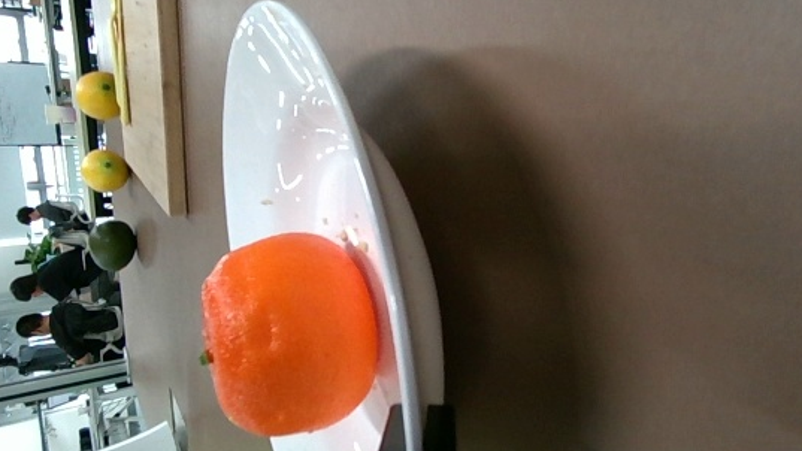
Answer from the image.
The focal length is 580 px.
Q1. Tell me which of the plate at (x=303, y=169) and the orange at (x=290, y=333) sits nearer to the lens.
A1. The orange is in front.

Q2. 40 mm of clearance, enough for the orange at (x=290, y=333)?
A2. nope

